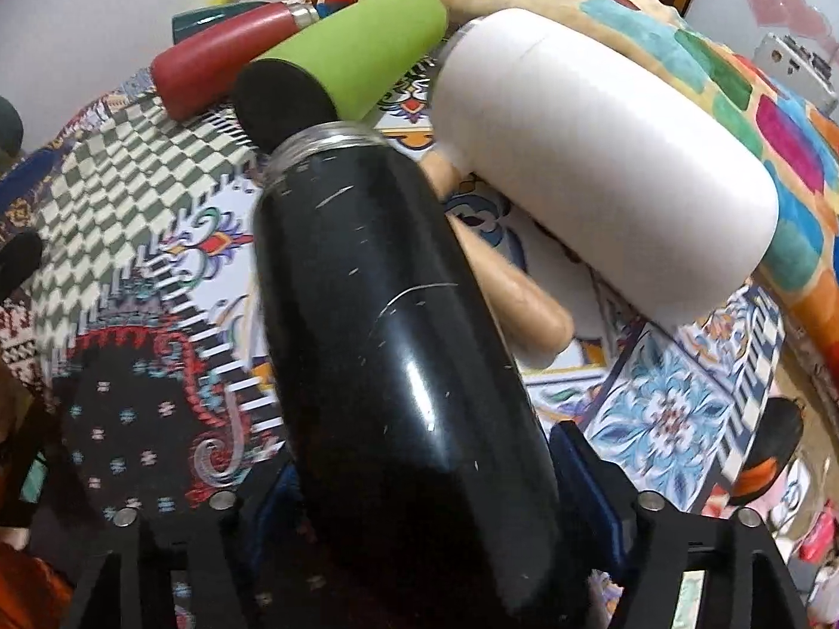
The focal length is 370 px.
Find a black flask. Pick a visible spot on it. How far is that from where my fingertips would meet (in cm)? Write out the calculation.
Where the fingertips would meet: pixel (436, 436), depth ≈ 12.9 cm
Black flask: pixel (397, 356), depth ≈ 7.6 cm
Forward = object depth - fingertip depth = 7.6 - 12.9 = -5.3 cm
Right of the fingertips ≈ -0.9 cm
Down from the fingertips ≈ -3.2 cm
Total distance = √(forward² + right² + down²) = √((-5.3)² + (-0.9)² + (-3.2)²) = 6.3 cm
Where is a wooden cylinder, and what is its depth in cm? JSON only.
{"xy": [516, 297], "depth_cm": 12.7}
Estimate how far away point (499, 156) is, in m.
0.124
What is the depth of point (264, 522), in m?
0.071
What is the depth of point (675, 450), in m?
0.125
